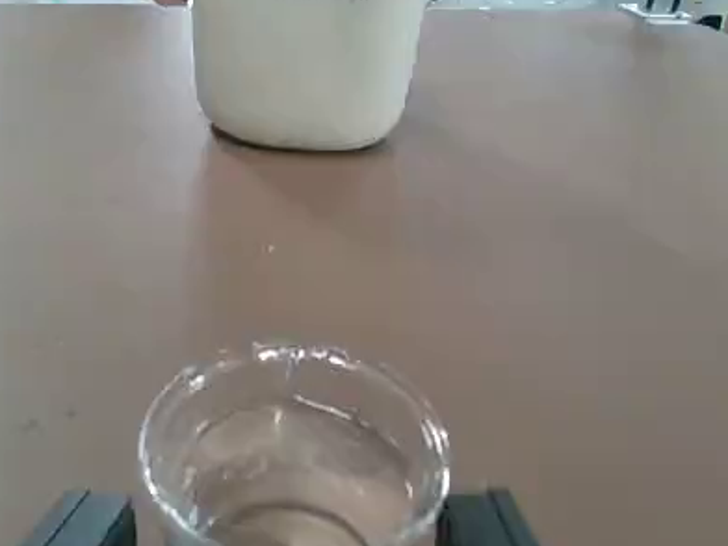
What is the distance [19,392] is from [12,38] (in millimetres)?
393

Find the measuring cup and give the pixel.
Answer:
(296,520)

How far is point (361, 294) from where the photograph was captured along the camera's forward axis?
0.300m

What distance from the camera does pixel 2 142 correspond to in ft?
1.247

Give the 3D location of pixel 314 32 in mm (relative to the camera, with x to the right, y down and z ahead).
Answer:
(-25, -121, 362)

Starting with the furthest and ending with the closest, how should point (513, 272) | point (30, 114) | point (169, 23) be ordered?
point (169, 23) > point (30, 114) > point (513, 272)

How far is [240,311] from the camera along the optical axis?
0.926 ft

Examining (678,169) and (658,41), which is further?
(658,41)

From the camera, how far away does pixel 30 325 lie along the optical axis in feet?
0.852

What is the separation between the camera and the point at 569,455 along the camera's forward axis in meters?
0.238

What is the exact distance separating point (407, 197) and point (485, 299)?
0.301ft

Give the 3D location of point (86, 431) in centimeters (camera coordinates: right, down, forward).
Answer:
(-8.7, 5.0, 22.1)

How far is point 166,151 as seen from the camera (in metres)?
0.394

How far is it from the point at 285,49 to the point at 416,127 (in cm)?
12.3

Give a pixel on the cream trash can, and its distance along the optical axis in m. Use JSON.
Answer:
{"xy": [307, 0], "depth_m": 0.353}

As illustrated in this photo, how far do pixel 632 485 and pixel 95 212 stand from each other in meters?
0.252

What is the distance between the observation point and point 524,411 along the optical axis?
0.831ft

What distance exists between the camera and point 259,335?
27.0cm

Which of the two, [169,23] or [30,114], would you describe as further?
[169,23]
